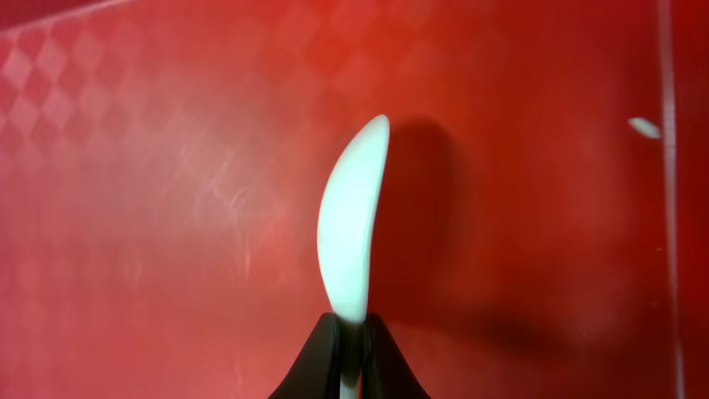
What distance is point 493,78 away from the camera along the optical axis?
98 millimetres

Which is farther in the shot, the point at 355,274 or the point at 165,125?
the point at 165,125

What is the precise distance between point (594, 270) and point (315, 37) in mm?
103

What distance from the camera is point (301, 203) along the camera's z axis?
0.373 ft

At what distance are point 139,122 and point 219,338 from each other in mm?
81

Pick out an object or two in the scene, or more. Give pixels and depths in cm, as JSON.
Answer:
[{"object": "white plastic spoon", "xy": [352, 223], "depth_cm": 9.2}]

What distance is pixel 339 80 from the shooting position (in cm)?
10.8

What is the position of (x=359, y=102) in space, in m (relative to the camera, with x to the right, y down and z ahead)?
(0.002, -0.029, 0.107)

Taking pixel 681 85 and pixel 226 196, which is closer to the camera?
pixel 681 85

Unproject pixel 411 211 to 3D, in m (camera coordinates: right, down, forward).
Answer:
(0.018, 0.004, 0.106)

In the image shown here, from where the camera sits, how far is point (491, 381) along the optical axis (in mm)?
103

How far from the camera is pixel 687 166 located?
0.284 ft

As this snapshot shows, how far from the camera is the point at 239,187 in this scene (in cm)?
11.9

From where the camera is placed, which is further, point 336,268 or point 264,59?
point 264,59

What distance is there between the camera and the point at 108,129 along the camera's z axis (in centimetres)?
13.0

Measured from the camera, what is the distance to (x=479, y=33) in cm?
9.8

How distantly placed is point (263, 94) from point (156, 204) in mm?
56

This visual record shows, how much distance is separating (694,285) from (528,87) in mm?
64
